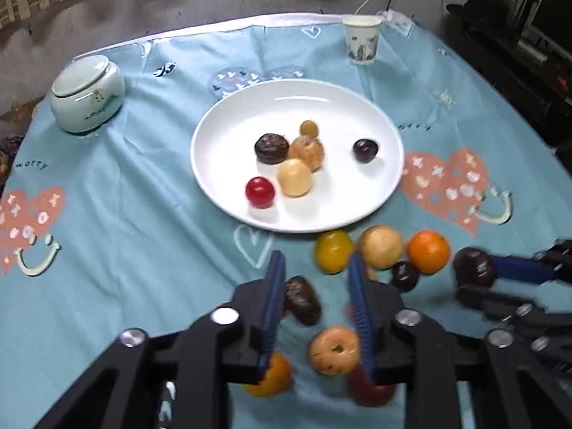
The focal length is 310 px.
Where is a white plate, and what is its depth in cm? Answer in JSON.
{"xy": [346, 191], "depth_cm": 35.5}
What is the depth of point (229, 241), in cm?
30.7
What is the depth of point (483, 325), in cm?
26.4
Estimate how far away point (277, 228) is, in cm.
28.3
